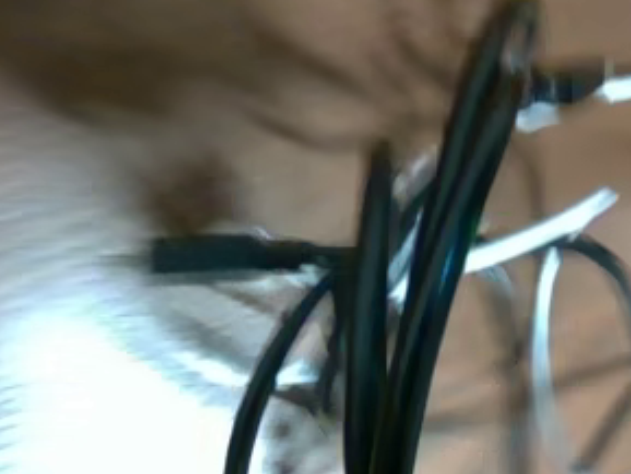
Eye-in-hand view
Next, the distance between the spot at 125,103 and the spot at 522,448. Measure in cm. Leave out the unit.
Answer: 17.4
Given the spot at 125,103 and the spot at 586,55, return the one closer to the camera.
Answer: spot at 125,103
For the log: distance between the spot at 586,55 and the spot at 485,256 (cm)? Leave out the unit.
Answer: 6.8
